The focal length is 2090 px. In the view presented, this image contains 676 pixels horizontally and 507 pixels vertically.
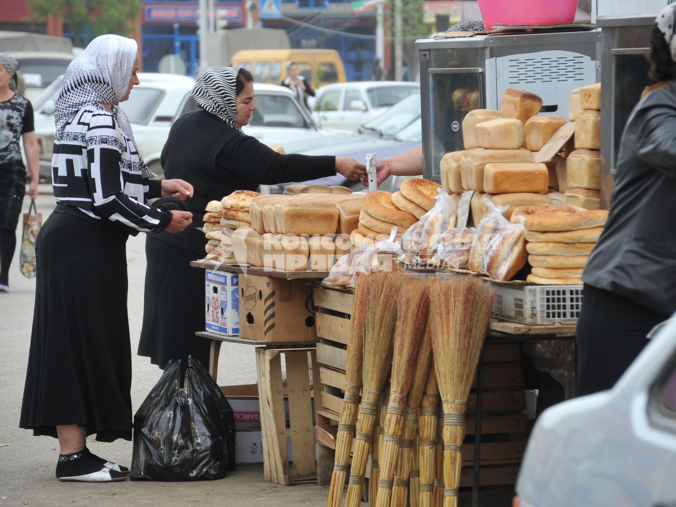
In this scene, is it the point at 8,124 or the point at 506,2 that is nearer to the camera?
the point at 506,2

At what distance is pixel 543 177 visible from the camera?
8716 mm

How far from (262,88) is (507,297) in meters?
23.0

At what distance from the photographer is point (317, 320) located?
9.29 meters

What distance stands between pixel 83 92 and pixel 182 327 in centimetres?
184

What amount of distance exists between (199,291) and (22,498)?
79.7 inches

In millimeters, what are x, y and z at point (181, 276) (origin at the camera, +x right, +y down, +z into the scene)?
(-811, 118, 10839)

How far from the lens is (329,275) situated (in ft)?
29.4

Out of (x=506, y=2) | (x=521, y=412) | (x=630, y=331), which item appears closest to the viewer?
(x=630, y=331)

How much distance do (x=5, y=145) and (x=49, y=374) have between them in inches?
381

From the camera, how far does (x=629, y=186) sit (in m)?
5.81

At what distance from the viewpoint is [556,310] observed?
7.03 meters

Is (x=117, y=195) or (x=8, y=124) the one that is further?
(x=8, y=124)

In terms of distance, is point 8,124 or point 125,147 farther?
point 8,124

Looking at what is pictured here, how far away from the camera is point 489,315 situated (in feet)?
23.5

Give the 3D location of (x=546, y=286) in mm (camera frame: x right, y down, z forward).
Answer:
(701, 110, 7029)

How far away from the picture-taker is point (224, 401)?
9947mm

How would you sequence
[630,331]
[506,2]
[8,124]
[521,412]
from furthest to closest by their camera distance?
[8,124] > [506,2] > [521,412] > [630,331]

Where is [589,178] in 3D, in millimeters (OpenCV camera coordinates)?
(1014, -301, 8410)

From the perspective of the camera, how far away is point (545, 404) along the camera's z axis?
8747 mm

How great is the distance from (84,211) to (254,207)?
100 centimetres

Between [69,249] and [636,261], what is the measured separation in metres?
4.10

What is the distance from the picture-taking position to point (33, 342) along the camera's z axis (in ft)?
31.3
